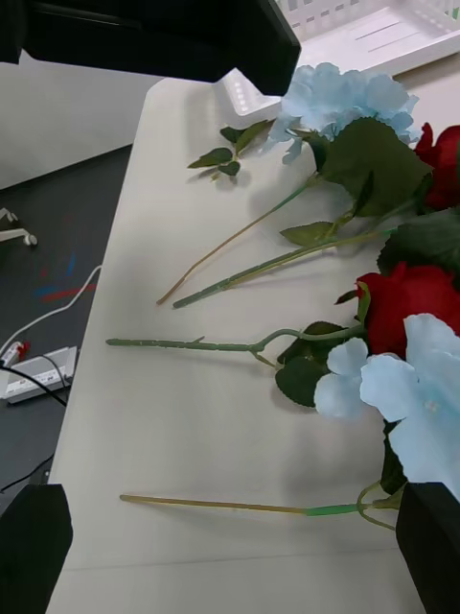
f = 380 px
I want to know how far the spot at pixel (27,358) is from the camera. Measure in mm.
around 1543 millimetres

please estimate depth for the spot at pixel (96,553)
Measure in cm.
around 26.6 centimetres

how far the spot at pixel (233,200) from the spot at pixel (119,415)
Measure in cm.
around 28.5 centimetres

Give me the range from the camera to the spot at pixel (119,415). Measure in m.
around 0.330 metres

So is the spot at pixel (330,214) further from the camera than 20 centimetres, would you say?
yep

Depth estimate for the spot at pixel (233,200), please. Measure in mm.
around 466 millimetres

